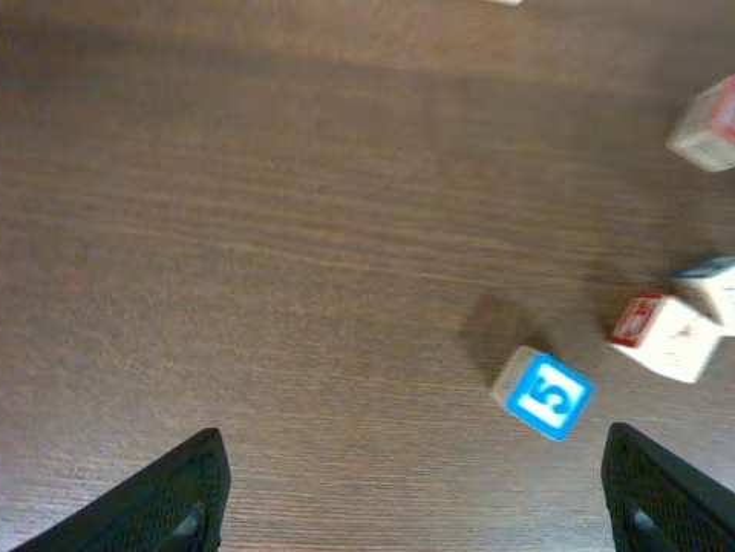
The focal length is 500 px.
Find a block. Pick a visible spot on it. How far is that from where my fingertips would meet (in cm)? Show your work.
Where the fingertips would meet: pixel (414, 453), depth ≈ 9.5 cm
Block: pixel (542, 391), depth ≈ 22.0 cm
Ahead = object depth - fingertip depth = 22.0 - 9.5 = 12.5 cm
Right of the fingertips ≈ 5.6 cm
Down from the fingertips ≈ 1.7 cm
Straight-line distance = √(ahead² + right² + down²) = √(12.5² + 5.6² + 1.7²) = 13.8 cm
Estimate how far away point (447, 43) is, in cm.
25.1
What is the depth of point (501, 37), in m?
0.253
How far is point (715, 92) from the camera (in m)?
0.237
